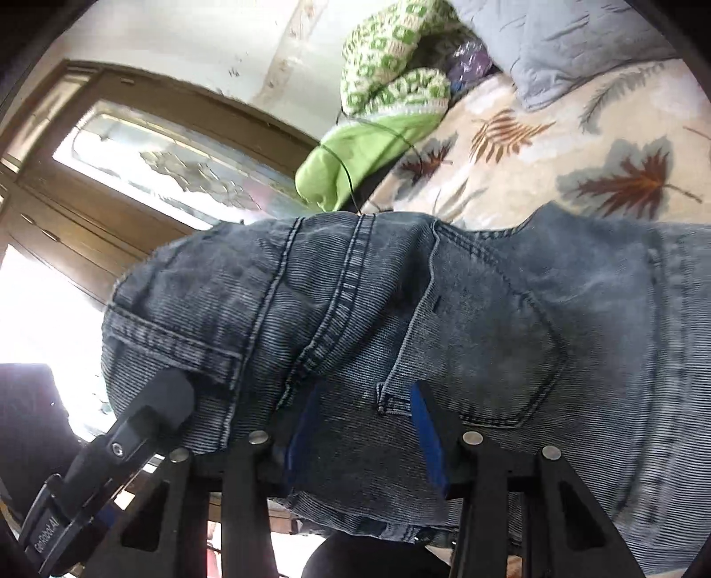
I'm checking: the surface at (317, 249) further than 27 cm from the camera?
No
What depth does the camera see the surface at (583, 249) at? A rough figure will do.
Its depth is about 14 cm.
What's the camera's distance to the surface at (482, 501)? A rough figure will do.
Estimated at 5 cm.
